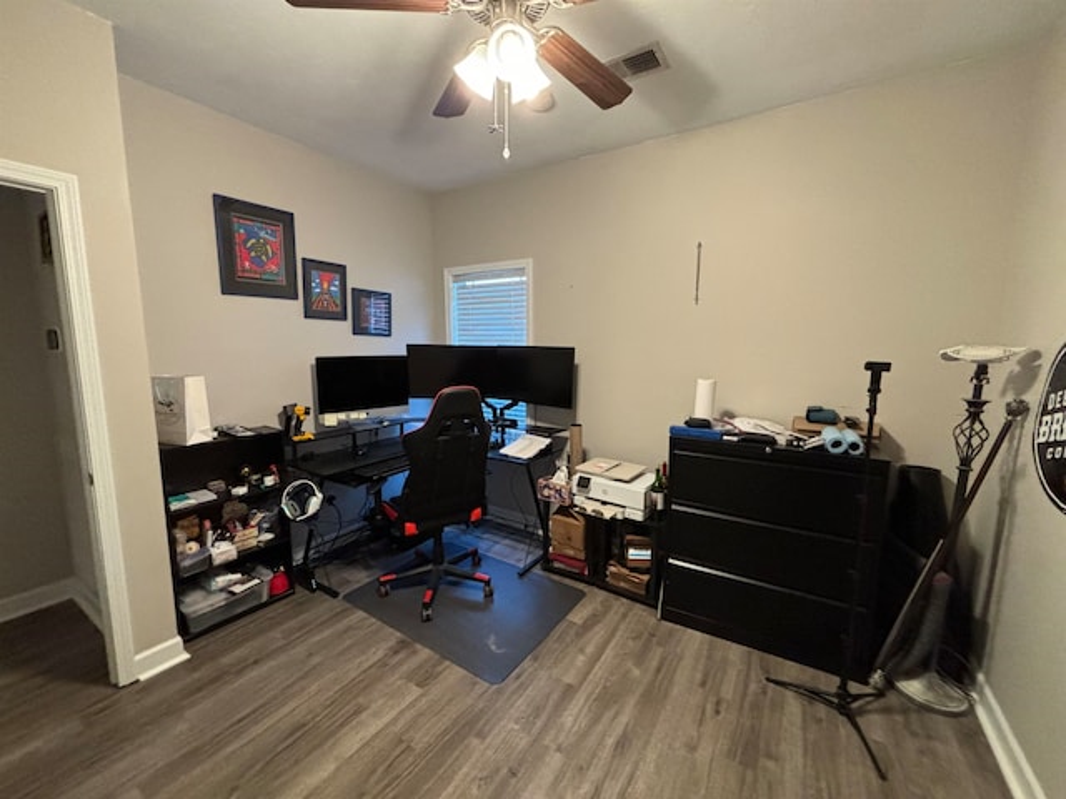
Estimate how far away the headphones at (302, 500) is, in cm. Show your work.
Opposite edges: (302, 478), (302, 521)
Actual span ≈ 24.9 cm
Span in pixels = 521 - 478 = 43 px
Focal length ≈ 430 px
Distance = focal length × actual span / span in pixels = 430 × 24.9 / 43 = 249.0 cm
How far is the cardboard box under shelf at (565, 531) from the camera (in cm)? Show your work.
Opposite edges: (567, 510), (567, 556)
Actual span ≈ 29.5 cm
Span in pixels = 556 - 510 = 46 px
Distance = focal length × actual span / span in pixels = 430 × 29.5 / 46 = 275.8 cm
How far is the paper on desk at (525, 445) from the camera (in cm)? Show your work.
Opposite edges: (499, 452), (551, 440)
Actual span ≈ 36.1 cm
Span in pixels = √((551 - 499)² + (452 - 440)²) = 53 px
Distance = focal length × actual span / span in pixels = 430 × 36.1 / 53 = 292.9 cm
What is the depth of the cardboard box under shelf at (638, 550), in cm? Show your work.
Opposite edges: (638, 535), (638, 570)
Actual span ≈ 20.3 cm
Span in pixels = 570 - 535 = 35 px
Distance = focal length × actual span / span in pixels = 430 × 20.3 / 35 = 249.4 cm
